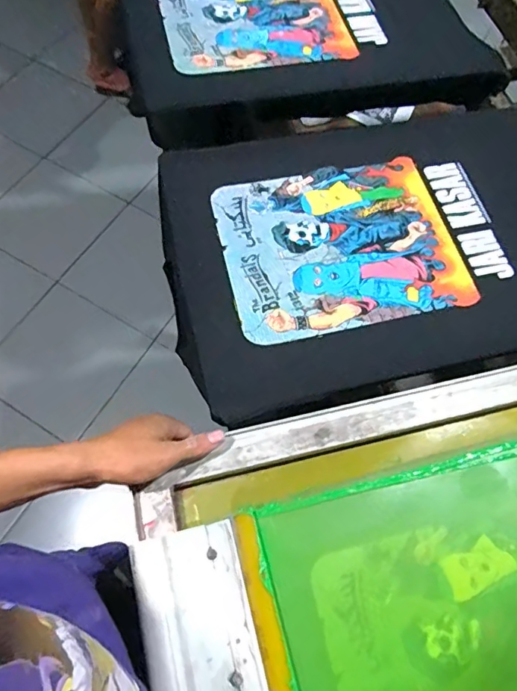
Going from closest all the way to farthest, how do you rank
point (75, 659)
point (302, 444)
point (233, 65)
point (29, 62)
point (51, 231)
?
point (75, 659) → point (302, 444) → point (233, 65) → point (51, 231) → point (29, 62)

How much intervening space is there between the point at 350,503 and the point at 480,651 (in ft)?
0.572

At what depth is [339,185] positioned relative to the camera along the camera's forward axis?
0.696 metres

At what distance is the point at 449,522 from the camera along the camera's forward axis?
52.4 centimetres

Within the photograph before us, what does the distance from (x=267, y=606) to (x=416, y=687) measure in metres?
0.154

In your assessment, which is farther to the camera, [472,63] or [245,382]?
[472,63]

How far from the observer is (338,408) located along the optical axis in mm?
545

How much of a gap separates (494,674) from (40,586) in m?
0.425

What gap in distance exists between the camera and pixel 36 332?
5.254 ft

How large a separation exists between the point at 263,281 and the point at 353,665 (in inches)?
16.64

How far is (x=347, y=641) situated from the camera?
0.478 metres

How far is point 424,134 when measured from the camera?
0.846m

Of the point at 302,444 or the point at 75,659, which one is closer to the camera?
the point at 75,659

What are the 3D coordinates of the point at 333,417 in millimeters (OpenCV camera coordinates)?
(83, 79, 538)

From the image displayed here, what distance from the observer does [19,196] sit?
179.3 cm

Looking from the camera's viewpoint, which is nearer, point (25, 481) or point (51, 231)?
point (25, 481)

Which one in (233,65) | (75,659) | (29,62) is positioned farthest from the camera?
(29,62)

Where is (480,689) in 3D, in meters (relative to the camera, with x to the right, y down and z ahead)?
(0.206, 0.318, 0.467)

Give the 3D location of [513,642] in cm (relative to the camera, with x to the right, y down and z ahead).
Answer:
(24.6, 28.5, 48.3)

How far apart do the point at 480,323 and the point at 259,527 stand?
0.371 m

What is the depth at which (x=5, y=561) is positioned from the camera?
0.417 m

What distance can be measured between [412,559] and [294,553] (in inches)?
4.81

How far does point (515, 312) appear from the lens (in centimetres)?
62.4
